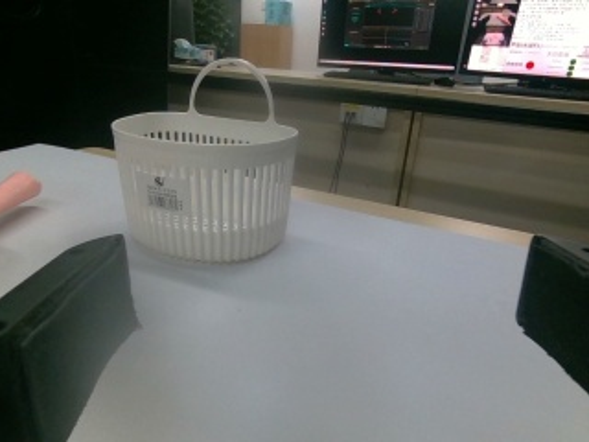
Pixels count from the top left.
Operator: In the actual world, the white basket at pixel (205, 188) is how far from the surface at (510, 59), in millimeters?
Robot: Close to 1611 mm.
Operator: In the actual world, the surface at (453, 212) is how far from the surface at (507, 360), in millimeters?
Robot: Close to 1358 mm.
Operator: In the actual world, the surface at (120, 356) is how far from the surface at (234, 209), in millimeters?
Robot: Close to 132 mm.
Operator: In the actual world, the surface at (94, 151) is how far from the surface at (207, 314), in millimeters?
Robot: Close to 557 mm.
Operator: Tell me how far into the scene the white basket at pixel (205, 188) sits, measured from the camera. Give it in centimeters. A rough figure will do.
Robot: About 30 cm from the camera.
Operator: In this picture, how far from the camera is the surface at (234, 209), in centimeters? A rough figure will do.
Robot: The surface at (234, 209) sits about 31 cm away.
